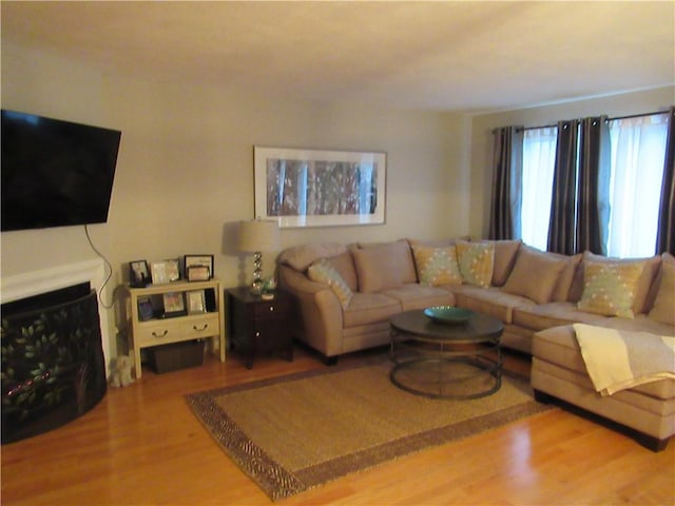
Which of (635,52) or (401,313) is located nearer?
(635,52)

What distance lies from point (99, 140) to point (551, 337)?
3224 mm

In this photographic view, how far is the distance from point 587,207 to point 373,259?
199cm

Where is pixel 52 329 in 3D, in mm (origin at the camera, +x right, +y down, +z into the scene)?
(-1701, 456, 3031)

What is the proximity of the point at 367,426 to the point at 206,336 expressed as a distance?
169 cm

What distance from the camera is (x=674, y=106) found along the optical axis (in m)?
3.99

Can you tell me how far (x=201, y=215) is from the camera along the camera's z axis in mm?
4387

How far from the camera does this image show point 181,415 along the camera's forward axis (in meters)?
3.26

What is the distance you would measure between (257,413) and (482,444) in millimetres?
1395

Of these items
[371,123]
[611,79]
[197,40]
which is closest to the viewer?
[197,40]

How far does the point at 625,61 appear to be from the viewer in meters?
3.41

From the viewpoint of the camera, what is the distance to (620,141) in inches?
174

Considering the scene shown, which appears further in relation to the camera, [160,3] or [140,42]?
[140,42]

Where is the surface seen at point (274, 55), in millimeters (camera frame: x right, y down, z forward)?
(-404, -1273, 3271)

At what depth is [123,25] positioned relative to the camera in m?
2.71

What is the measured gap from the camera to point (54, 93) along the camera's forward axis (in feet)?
10.9

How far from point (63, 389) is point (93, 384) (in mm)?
263

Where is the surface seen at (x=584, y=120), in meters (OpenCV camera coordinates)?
(2.23, -1.19, 4.58)

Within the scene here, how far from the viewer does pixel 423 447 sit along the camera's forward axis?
2.87 m

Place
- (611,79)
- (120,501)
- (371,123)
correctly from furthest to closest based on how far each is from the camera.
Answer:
(371,123) > (611,79) > (120,501)

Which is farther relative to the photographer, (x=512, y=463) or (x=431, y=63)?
(x=431, y=63)

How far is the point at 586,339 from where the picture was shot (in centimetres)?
312

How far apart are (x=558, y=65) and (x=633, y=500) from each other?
2.71 metres
